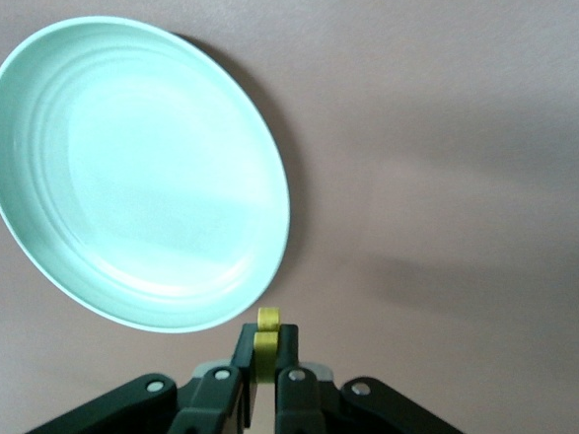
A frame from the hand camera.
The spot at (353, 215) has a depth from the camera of 23.5 cm.
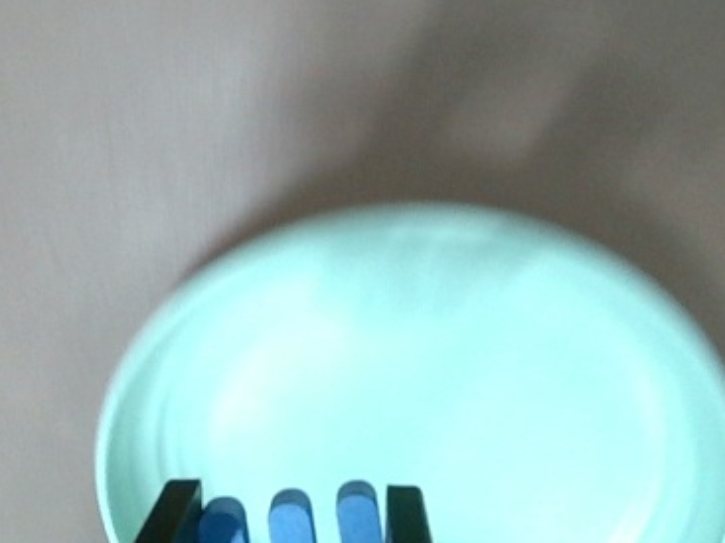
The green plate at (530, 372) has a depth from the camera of 24.1 cm.
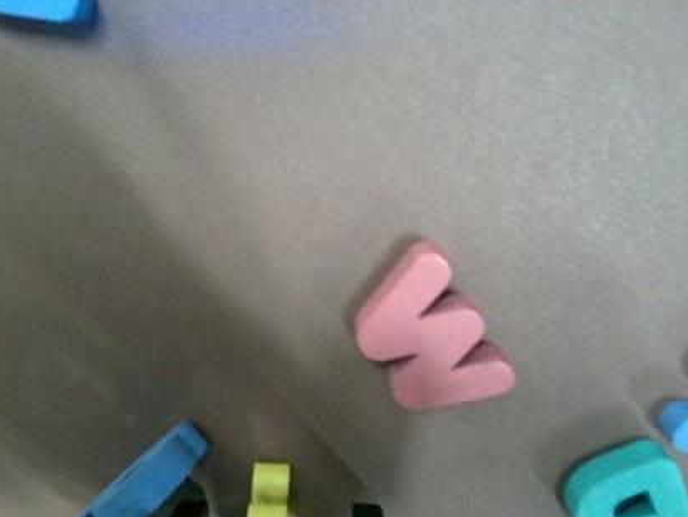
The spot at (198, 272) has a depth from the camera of 13.3 cm.
